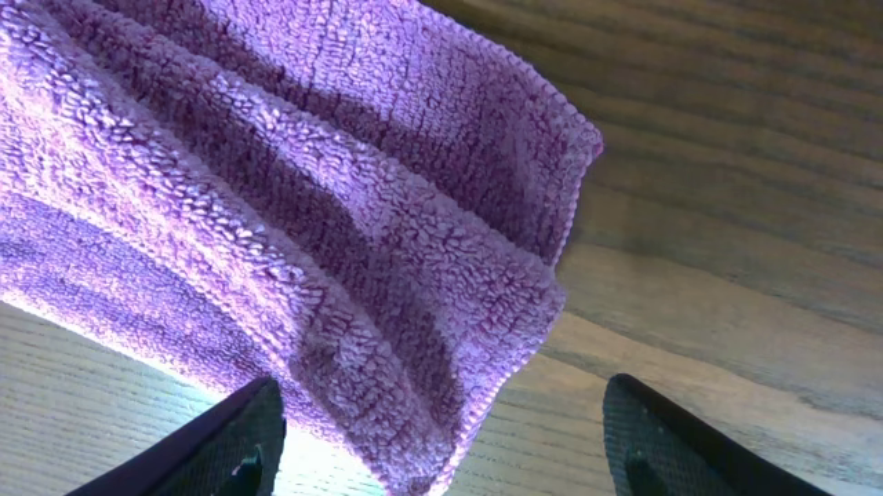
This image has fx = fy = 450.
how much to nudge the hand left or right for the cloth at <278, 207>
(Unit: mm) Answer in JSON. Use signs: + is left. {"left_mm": 39}
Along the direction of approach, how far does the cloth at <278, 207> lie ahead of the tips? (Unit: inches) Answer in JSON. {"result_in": 1.2}
